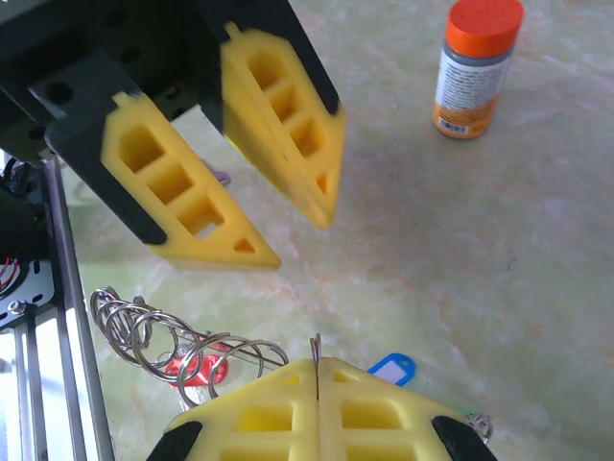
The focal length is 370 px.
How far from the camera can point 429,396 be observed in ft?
0.84

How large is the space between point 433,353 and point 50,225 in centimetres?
39.2

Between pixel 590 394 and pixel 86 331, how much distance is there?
39.1 cm

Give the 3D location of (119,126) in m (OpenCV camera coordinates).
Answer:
(-0.049, -0.027, 0.095)

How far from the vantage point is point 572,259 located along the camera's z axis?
282mm

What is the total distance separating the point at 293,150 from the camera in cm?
11.3

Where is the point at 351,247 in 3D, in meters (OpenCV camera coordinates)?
(0.036, 0.014, 0.319)

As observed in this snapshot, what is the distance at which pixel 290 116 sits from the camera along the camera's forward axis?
0.398ft

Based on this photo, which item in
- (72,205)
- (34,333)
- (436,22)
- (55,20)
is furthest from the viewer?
(436,22)

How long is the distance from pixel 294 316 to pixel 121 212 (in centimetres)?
22.0

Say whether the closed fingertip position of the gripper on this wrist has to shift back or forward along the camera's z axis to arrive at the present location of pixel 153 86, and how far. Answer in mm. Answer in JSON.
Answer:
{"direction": "forward", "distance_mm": 36}

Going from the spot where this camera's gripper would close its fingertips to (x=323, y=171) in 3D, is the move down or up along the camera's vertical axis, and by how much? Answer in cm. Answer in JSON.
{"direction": "up", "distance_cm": 5.5}

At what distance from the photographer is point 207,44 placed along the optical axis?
0.357 feet

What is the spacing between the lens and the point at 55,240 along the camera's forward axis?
38.1 centimetres

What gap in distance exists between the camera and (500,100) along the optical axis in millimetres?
363

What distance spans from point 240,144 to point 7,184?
1.360 ft

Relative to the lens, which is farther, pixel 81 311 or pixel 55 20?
pixel 81 311

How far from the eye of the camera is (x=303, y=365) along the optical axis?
0.281 ft

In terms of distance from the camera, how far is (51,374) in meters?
0.32

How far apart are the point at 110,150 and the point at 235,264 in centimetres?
4.5

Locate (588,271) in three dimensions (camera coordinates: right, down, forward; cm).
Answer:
(20.8, 3.0, 27.5)

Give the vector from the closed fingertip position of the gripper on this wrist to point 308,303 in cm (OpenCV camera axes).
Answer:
(-0.3, 2.2, 21.1)

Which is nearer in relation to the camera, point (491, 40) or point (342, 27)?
point (491, 40)

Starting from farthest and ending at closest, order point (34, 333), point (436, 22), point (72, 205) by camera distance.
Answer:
point (436, 22) > point (72, 205) > point (34, 333)

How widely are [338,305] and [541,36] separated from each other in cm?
36.0

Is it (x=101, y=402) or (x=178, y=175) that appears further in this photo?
(x=101, y=402)

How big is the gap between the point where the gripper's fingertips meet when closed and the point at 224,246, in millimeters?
44
